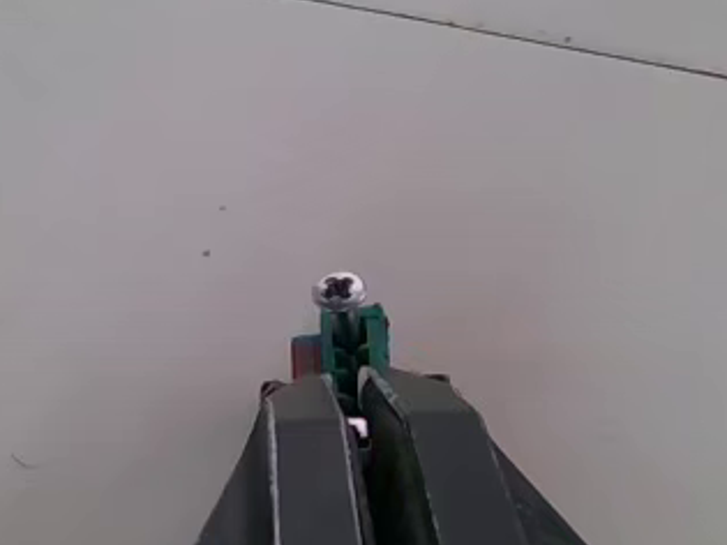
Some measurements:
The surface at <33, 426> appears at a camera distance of 4.8 inches.
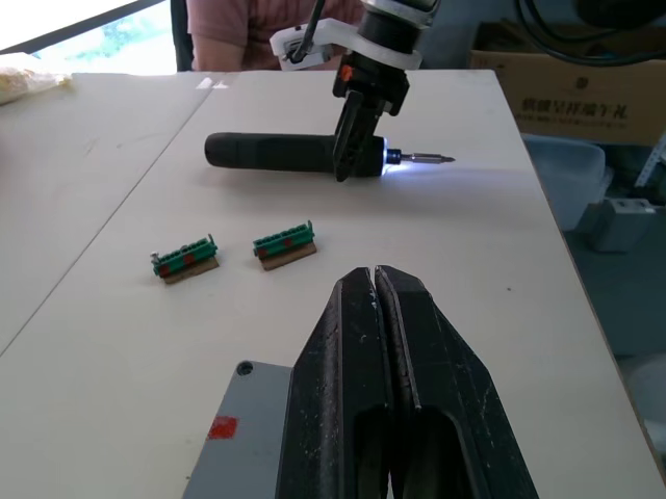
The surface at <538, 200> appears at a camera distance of 14.3 inches.
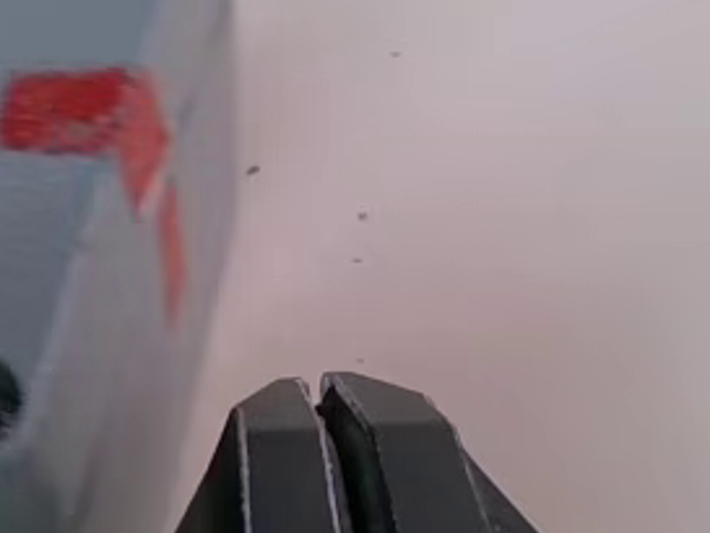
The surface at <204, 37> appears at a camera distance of 4.7 inches.
